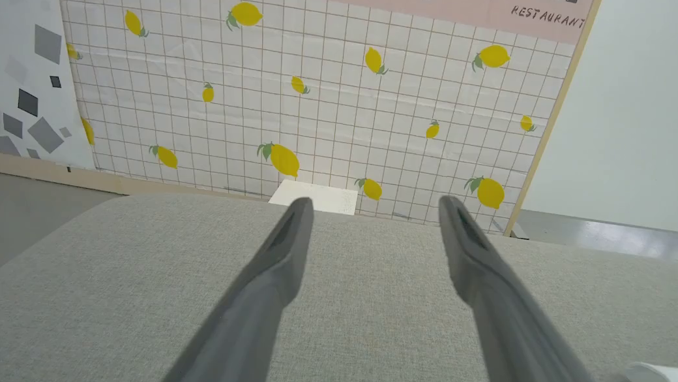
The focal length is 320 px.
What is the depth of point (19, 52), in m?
0.785
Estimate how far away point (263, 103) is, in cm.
82.0
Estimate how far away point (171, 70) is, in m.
0.795
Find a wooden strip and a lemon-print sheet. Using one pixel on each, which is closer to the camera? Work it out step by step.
Wooden strip: pixel (590, 15), depth ≈ 68.9 cm
Lemon-print sheet: pixel (261, 87), depth ≈ 80.2 cm
Depths: 68.9 < 80.2
Closer to the camera: wooden strip
